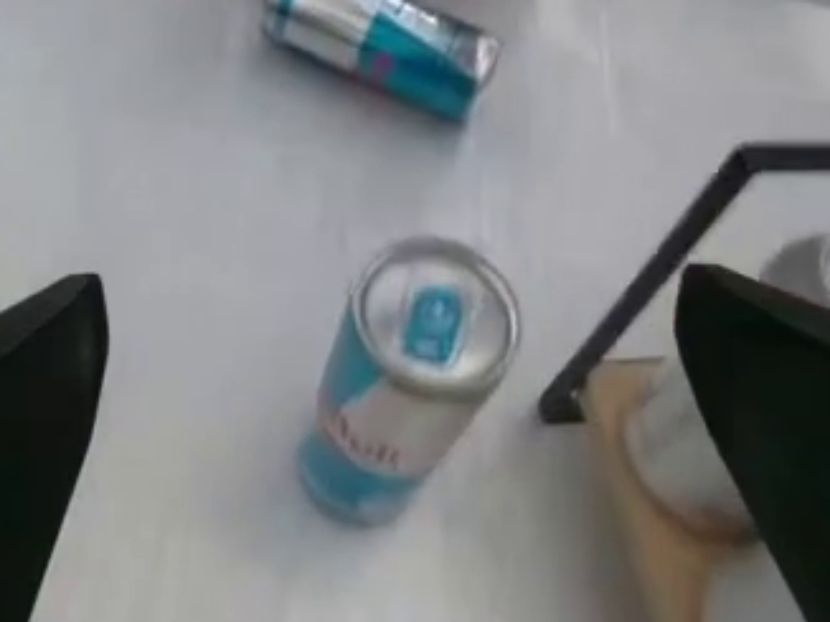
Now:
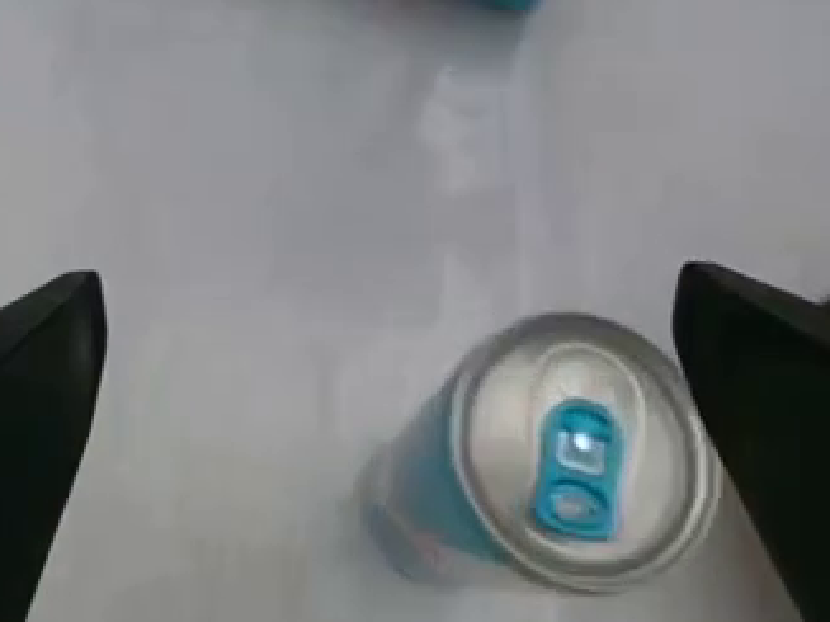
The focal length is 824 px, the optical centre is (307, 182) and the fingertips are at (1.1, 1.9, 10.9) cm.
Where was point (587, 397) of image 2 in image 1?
[443, 290]
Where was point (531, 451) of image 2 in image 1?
[405, 317]
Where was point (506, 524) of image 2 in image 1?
[389, 359]
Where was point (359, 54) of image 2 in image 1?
[330, 142]
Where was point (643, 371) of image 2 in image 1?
[475, 276]
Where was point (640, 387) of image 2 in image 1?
[475, 285]
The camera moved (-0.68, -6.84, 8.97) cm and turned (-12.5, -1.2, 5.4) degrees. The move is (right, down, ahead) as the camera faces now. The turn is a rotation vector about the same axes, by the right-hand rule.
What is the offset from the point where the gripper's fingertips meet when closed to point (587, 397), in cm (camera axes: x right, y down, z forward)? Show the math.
In image 1: (443, 290)
Lens distortion: small
Corrected for the turn = (443, 290) rotated by (12.5, 1.2, -5.4) degrees = (461, 96)
Parallax in y = 96 − 397 = -301 px
Pixels from centre = 96 − 182 = -86 px
Depth = (focal length × move down − pixels from centre × move ahead) ÷ parallax = (824 × (-6.84) − (-86) × 8.97) ÷ (-301) = (-5636.16 − (-771.42)) ÷ (-301) = -4864.74 ÷ (-301) = 16.2 cm
Right of the camera = (x − centre x) × depth ÷ focal length = (587 − 307) × 16.2 ÷ 824 = 5.5 cm
Down from the camera = (y − centre y) × depth ÷ focal length = (397 − 182) × 16.2 ÷ 824 = 4.2 cm
From the fingertips = (right, down, depth) − fingertips = (5.5, 4.2, 16.2) − (1.1, 1.9, 10.9) = (4.4, 2.3, 5.3) cm
If I closed now, would that point be between the fingertips? no
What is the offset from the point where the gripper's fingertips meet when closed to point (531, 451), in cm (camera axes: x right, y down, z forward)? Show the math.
In image 1: (405, 317)
Lens distortion: small
Corrected for the turn = (405, 317) rotated by (12.5, 1.2, -5.4) degrees = (425, 126)
Parallax in y = 126 − 451 = -325 px
Pixels from centre = 126 − 182 = -56 px
Depth = (focal length × move down − pixels from centre × move ahead) ÷ parallax = (824 × (-6.84) − (-56) × 8.97) ÷ (-325) = (-5636.16 − (-502.32)) ÷ (-325) = -5133.84 ÷ (-325) = 15.8 cm
Right of the camera = (x − centre x) × depth ÷ focal length = (531 − 307) × 15.8 ÷ 824 = 4.3 cm
Down from the camera = (y − centre y) × depth ÷ focal length = (451 − 182) × 15.8 ÷ 824 = 5.2 cm
From the fingertips = (right, down, depth) − fingertips = (4.3, 5.2, 15.8) − (1.1, 1.9, 10.9) = (3.2, 3.3, 4.9) cm
If I closed now, would that point be between the fingertips? no
